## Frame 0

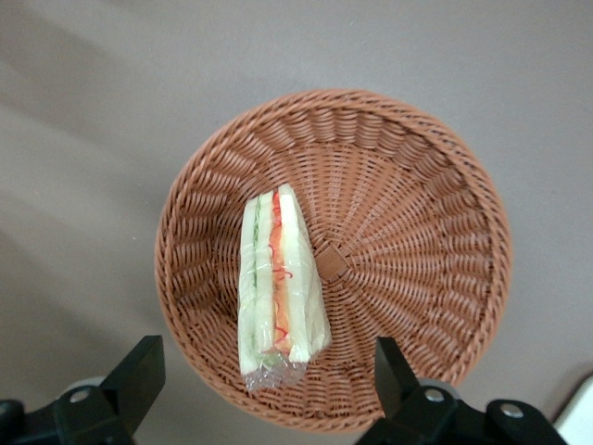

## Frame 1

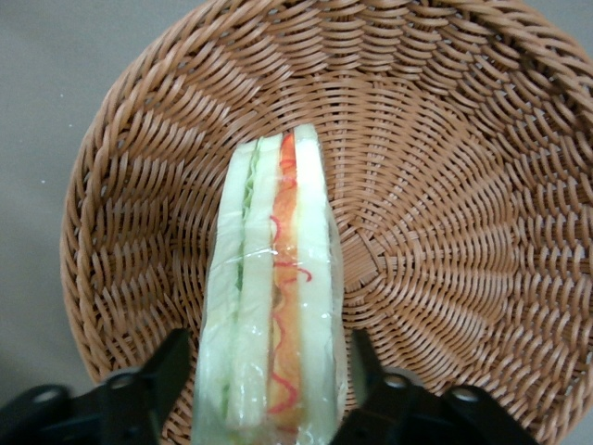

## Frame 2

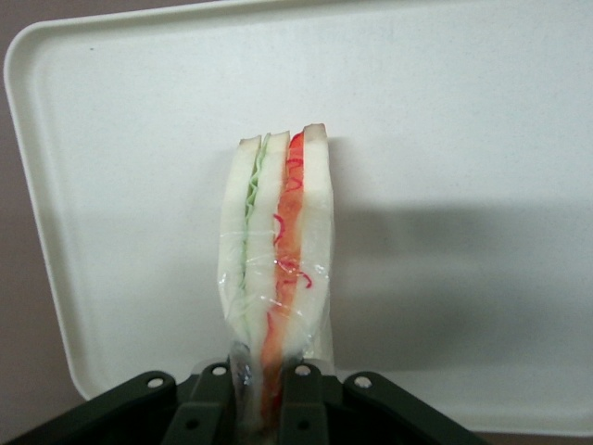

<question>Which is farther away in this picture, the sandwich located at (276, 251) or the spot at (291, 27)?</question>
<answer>The spot at (291, 27).</answer>
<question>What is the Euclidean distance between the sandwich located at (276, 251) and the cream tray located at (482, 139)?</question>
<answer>About 14.3cm.</answer>
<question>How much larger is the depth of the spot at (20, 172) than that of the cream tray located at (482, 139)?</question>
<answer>About 4.5cm.</answer>
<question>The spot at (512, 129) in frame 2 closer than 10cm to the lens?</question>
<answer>Nope.</answer>
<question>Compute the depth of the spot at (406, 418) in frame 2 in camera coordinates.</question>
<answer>About 9.3cm.</answer>
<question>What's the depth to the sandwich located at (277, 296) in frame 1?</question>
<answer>About 13.5cm.</answer>
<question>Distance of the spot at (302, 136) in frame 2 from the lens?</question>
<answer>About 17.4cm.</answer>
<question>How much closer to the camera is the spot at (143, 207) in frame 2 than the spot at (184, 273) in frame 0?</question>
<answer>7.8cm.</answer>
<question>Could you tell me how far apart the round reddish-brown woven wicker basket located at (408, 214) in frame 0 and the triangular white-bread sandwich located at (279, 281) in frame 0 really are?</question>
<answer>About 13.9cm.</answer>
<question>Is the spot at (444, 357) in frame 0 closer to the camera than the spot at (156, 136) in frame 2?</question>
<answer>Nope.</answer>
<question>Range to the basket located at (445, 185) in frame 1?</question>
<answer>About 21.0cm.</answer>
